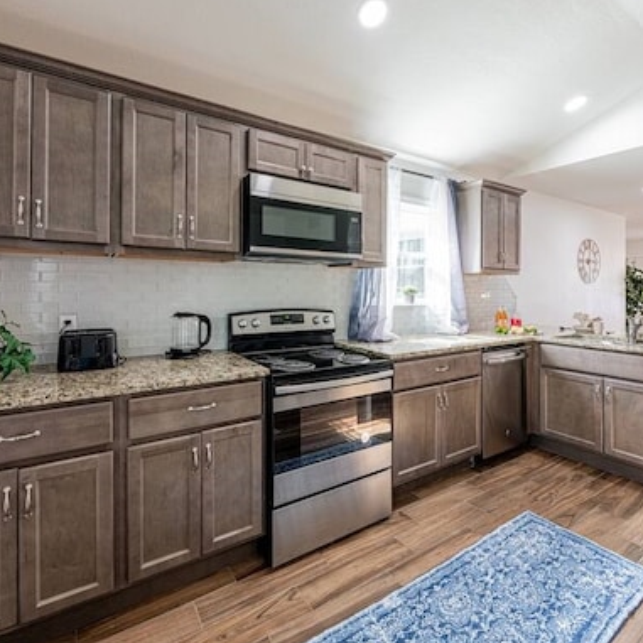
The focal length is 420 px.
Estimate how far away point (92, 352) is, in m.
2.01
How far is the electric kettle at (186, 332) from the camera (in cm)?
247.9
